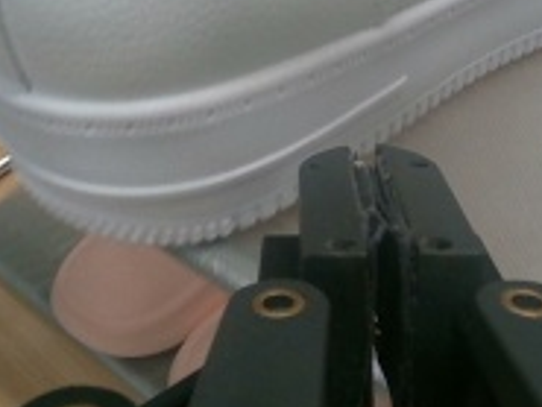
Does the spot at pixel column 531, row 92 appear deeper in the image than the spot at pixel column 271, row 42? Yes.
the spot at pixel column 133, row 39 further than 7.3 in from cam No.
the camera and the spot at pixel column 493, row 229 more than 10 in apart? No.
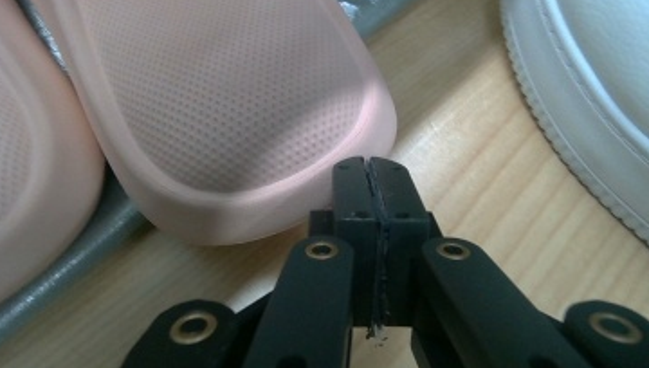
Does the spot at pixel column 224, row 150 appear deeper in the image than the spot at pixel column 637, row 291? No.
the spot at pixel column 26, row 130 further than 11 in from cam No.
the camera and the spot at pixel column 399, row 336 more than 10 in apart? No.
